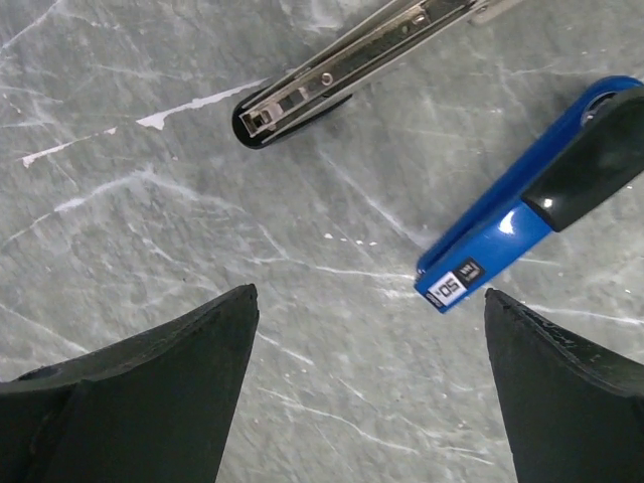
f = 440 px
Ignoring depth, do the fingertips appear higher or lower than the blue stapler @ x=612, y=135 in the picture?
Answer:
lower
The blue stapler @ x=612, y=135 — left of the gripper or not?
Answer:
no
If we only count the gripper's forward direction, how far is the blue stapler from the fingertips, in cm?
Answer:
5.9
